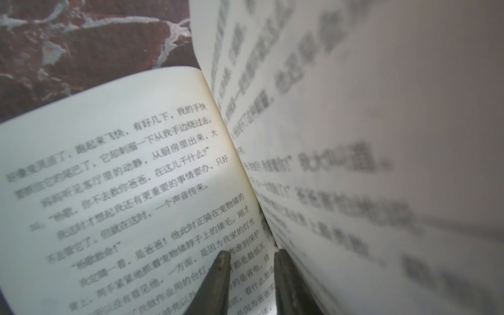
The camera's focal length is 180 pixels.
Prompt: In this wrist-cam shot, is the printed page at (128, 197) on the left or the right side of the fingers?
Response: Relative to my fingers, the printed page at (128, 197) is on my left.

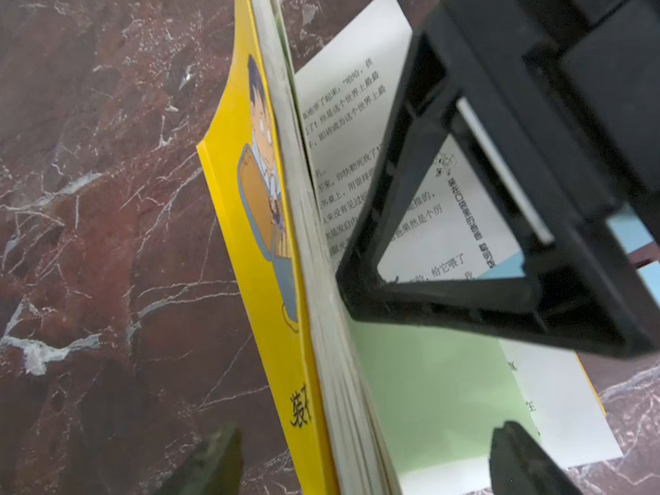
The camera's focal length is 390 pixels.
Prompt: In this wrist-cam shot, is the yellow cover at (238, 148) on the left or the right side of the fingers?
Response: Relative to my fingers, the yellow cover at (238, 148) is on my left.

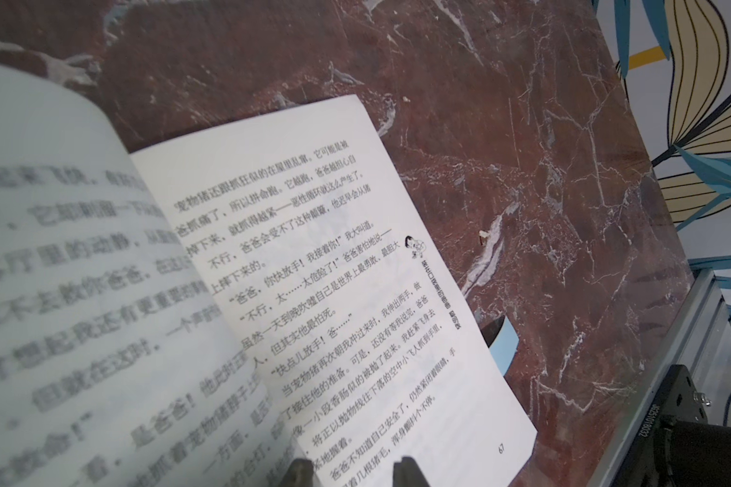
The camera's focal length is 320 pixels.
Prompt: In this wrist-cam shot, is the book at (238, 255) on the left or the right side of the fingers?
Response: Relative to my fingers, the book at (238, 255) is on my left.

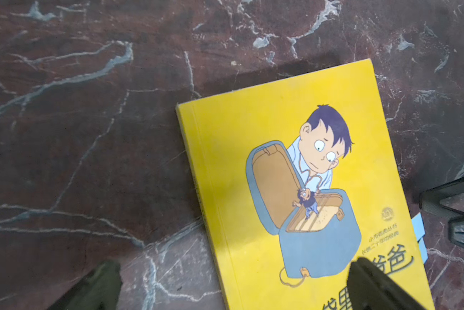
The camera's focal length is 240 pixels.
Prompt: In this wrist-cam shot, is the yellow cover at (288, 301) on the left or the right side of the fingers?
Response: Relative to my fingers, the yellow cover at (288, 301) is on my right.

